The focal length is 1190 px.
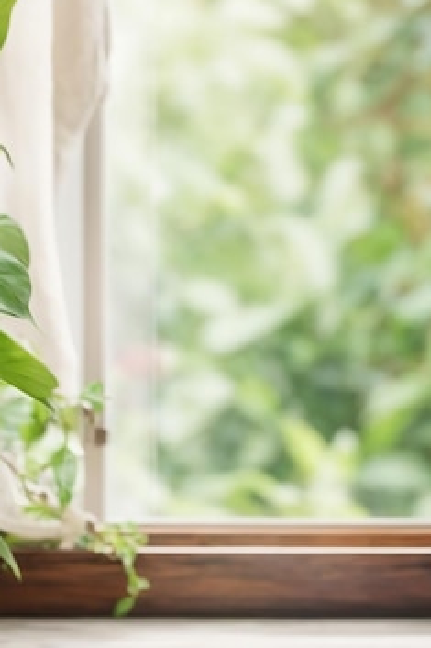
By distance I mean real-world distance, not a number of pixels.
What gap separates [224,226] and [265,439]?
2.09 feet

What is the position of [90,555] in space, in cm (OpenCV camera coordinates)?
(-14, 26, 132)

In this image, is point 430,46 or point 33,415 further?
point 430,46

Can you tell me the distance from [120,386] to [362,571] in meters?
1.55

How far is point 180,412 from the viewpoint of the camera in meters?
3.54

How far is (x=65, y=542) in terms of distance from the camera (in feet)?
4.35

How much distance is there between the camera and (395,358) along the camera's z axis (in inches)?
136

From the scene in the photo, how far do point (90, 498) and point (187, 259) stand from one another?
2.13 metres

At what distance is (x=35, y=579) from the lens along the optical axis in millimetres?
1324

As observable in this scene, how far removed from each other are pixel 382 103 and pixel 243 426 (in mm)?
1031

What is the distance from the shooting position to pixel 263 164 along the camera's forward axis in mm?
3517

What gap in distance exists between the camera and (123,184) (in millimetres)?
3255

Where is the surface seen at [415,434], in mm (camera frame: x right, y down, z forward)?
(570, 313, 3434)

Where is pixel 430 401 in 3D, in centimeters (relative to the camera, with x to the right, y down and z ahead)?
(61, 22, 340)

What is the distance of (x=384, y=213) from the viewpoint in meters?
3.44

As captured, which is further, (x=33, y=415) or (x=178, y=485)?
(x=178, y=485)

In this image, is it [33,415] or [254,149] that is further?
[254,149]

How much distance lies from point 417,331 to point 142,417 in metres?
0.82

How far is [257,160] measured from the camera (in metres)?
3.52

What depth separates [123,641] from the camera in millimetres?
1232

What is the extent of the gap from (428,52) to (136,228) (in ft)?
3.16
